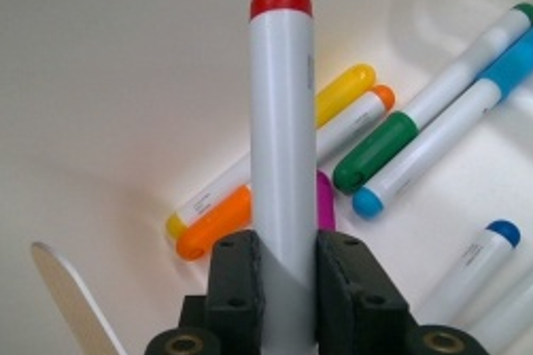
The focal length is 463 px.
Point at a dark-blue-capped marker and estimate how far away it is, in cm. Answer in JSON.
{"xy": [481, 258], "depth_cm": 21.0}
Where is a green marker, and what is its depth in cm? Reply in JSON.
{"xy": [389, 141], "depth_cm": 22.7}
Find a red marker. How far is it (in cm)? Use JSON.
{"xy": [283, 141], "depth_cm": 9.0}
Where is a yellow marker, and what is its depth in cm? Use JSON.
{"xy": [349, 83], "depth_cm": 24.0}
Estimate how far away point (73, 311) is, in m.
0.138
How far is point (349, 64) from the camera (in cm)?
25.0
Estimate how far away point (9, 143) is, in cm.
15.6
